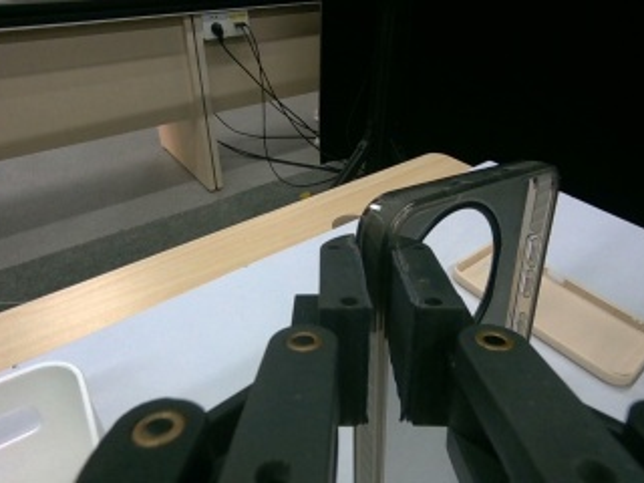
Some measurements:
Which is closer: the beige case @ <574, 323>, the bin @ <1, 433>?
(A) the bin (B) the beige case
A

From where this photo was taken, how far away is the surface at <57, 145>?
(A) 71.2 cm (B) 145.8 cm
B

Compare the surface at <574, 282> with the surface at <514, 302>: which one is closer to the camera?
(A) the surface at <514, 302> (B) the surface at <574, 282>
A

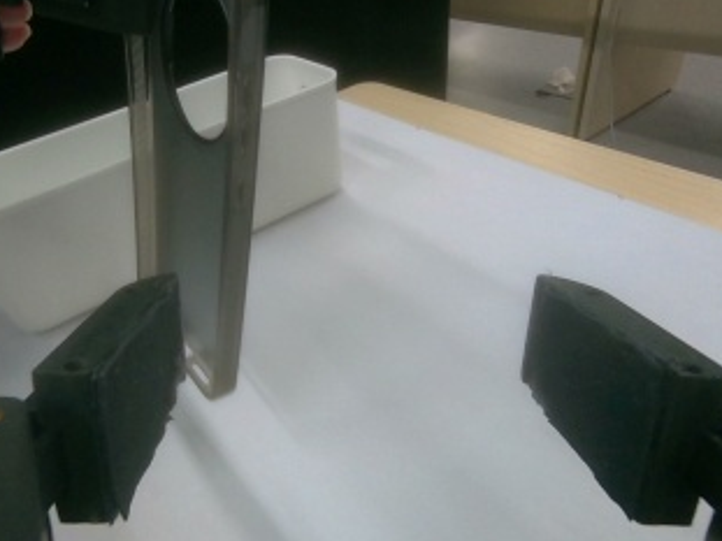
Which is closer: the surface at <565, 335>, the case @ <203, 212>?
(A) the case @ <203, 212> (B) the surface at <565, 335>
B

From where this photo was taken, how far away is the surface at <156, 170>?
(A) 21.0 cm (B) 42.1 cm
A

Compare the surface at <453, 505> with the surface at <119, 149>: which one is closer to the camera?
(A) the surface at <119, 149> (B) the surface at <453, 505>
B

